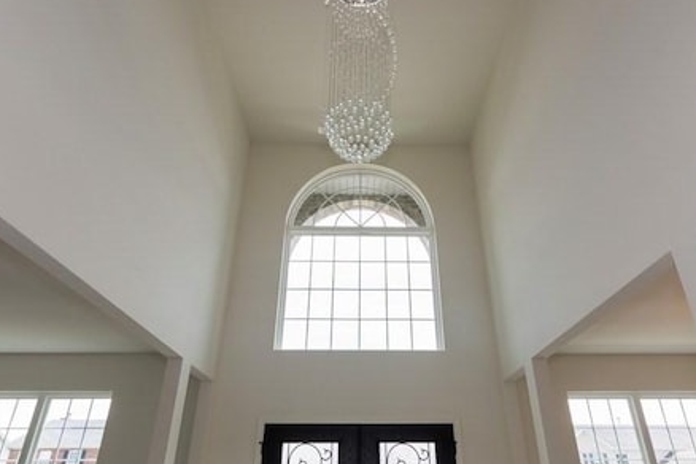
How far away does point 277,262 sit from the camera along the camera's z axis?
17.0ft

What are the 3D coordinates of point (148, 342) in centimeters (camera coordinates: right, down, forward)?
(-150, 84, 342)

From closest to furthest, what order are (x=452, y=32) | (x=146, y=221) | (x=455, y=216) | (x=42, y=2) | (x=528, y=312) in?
(x=42, y=2) < (x=146, y=221) < (x=528, y=312) < (x=452, y=32) < (x=455, y=216)

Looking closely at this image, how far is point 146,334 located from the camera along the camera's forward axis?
10.7ft

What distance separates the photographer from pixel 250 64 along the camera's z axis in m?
4.96

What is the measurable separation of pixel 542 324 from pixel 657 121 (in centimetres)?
185

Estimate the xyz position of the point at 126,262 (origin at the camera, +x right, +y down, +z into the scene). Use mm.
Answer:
(-1410, 203, 2926)

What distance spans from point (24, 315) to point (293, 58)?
3.42 meters

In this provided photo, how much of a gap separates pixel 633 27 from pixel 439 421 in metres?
3.54

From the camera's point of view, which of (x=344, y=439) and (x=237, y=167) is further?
(x=237, y=167)

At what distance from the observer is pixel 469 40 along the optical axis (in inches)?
184

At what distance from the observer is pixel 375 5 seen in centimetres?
415

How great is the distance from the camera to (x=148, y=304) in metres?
3.24

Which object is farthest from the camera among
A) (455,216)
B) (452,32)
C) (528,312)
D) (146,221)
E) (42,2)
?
(455,216)

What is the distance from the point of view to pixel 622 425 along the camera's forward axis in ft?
14.8

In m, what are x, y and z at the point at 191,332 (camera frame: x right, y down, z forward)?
(-1.36, 0.89, 3.95)

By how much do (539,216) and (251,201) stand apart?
3.32 metres

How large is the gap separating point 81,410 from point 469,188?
4989mm

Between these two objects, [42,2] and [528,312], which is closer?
[42,2]

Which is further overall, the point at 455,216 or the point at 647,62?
the point at 455,216

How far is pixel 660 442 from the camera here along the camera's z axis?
438 centimetres

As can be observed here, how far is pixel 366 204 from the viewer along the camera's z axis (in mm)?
5872

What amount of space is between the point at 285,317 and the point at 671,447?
166 inches
